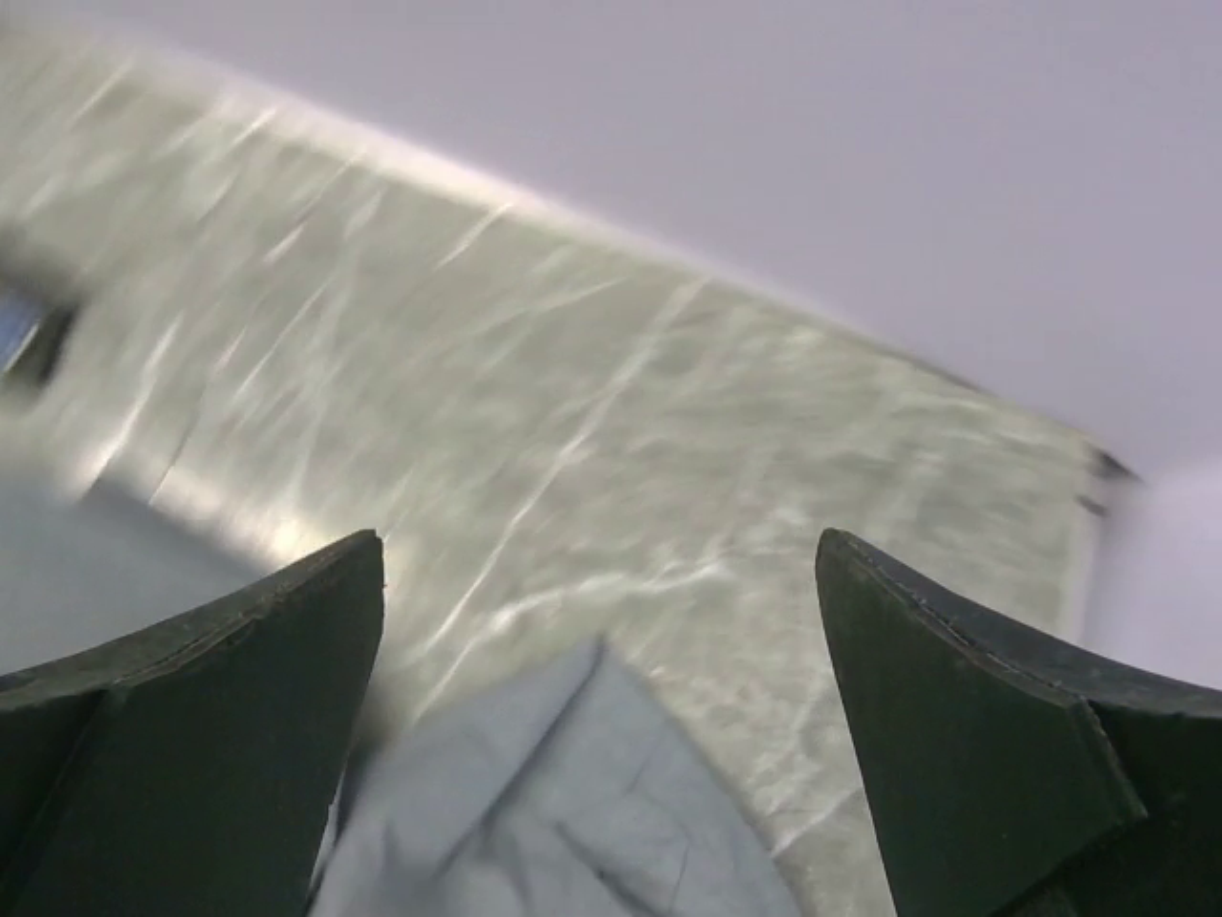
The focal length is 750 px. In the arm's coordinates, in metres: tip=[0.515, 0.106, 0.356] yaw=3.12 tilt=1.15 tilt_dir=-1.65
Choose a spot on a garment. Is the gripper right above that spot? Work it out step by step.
Garment: pixel (554, 793)
Spot straight below the gripper: (548, 625)
Offset right in the image ≈ 0.006 m
Offset up in the image ≈ -0.099 m
Image right, in the arm's axes = (cos(yaw), sin(yaw)) = (cos(3.12), sin(3.12)) = (-1.000, 0.022)
Image up, in the arm's axes = (-sin(yaw), cos(yaw)) = (-0.022, -1.000)
Move = offset right × image right + offset up × image up = 0.006 × (-1.000, 0.022) + (-0.099) × (-0.022, -1.000) = (-0.004, 0.099) m
Goal = tip + move = (0.515, 0.106) + (-0.004, 0.099) = (0.511, 0.205) m
Distance to move = √((-0.004)² + 0.099²) = 0.099 m
Lined up (within 0.02 m)? 0.099 ≥ 0.02, so no
